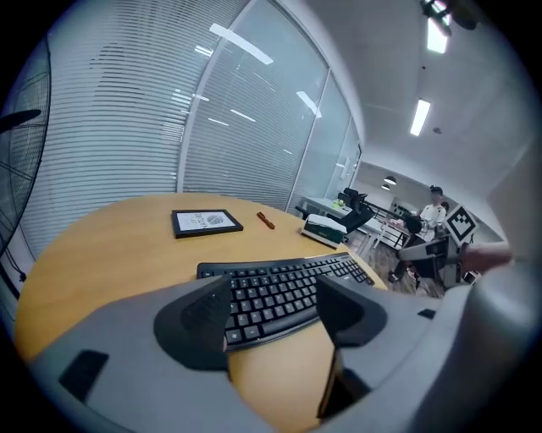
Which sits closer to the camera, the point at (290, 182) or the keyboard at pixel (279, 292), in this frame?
the keyboard at pixel (279, 292)
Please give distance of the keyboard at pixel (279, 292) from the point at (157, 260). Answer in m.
0.239m
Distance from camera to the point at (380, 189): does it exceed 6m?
no
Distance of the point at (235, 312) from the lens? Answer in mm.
146mm
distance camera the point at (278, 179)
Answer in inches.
45.2in
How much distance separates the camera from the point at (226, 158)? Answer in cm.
73.4cm
